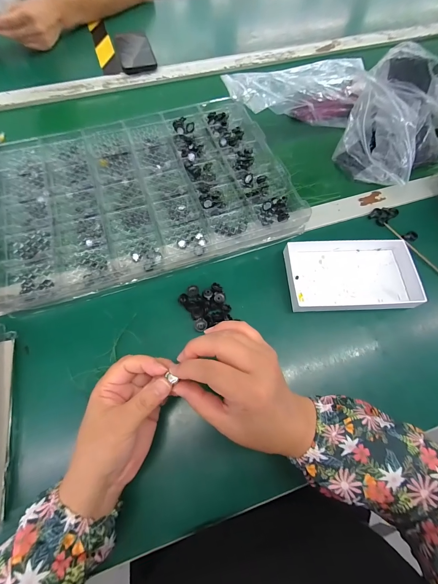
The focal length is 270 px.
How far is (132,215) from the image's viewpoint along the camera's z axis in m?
0.41

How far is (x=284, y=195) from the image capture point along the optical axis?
41.5 centimetres

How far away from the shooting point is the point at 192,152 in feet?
1.49

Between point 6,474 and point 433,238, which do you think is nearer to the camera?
point 6,474

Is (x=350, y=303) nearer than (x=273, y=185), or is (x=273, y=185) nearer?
(x=350, y=303)

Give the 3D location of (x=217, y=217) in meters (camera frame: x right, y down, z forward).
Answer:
(-0.003, -0.114, 0.408)

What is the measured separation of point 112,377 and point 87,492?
0.09m

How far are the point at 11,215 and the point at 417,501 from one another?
23.51 inches

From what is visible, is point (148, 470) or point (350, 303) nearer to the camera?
point (148, 470)

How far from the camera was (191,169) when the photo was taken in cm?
44.0

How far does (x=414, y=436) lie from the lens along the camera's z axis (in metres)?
0.27

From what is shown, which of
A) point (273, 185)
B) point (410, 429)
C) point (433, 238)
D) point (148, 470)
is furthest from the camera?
point (433, 238)

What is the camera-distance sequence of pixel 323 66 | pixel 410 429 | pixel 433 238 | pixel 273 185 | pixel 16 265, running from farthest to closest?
pixel 323 66, pixel 433 238, pixel 273 185, pixel 16 265, pixel 410 429

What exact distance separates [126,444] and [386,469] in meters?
0.23

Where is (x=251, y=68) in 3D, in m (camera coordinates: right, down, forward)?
(0.073, -0.508, 0.599)

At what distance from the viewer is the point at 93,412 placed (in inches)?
9.18

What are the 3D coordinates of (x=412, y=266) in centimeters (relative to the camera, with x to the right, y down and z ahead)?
(27.5, -3.7, 38.2)

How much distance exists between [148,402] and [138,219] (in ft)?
0.94

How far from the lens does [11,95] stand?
528 mm

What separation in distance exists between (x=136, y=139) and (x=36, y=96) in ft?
0.84

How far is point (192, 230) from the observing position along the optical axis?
40.2 centimetres

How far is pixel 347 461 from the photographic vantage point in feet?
0.79

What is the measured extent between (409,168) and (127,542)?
0.61m
